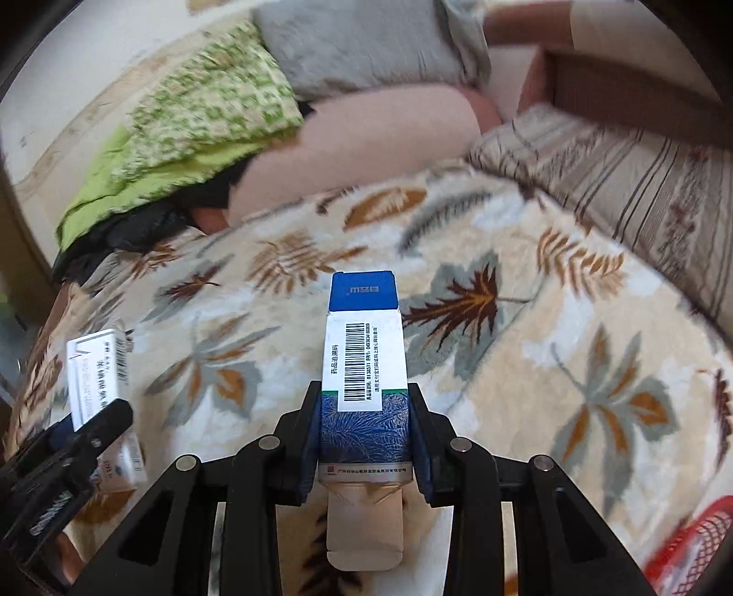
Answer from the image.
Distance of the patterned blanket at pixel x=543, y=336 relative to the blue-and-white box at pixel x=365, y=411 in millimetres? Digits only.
191
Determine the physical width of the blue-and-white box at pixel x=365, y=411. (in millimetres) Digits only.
34
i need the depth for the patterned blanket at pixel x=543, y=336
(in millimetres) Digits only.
209
